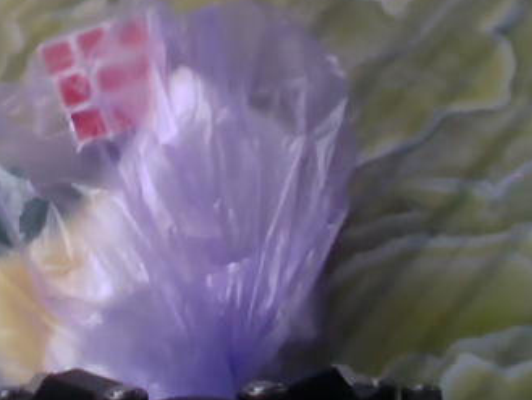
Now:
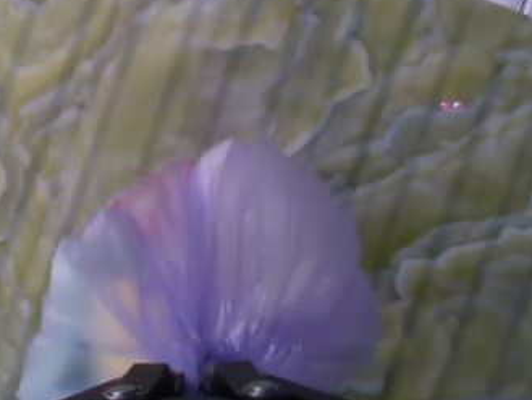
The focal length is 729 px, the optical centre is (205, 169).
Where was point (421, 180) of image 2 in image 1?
[526, 256]
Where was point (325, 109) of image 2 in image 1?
[432, 117]
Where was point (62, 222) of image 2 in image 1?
hidden
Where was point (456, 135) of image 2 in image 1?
out of view
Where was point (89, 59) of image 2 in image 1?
out of view
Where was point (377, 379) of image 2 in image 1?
out of view
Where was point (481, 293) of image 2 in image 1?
out of view
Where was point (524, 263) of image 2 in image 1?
out of view
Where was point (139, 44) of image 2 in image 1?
out of view
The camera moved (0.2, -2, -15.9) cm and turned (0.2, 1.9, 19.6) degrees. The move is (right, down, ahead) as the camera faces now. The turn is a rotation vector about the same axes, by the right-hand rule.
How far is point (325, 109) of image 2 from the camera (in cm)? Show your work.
Match in image 1: (432, 117)
Lens distortion: small
Corrected for the turn = (432, 117) rotated by (-0.2, -1.9, -19.6) degrees = (376, 52)
Parallax in y = 52 - 109 = -57 px
Pixels from centre = 52 - 169 = -117 px
Depth = (focal length · move down - pixels from centre · move ahead) / parallax = (729 · (-2) - (-117) · (-15.9)) / (-57) = (-1458 - 1860.3) / (-57) = -3318.3 / (-57) = 58.2 cm
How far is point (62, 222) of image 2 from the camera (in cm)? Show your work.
Match in image 1: hidden, so can't triangulate
Depth ≈ 57.2 cm
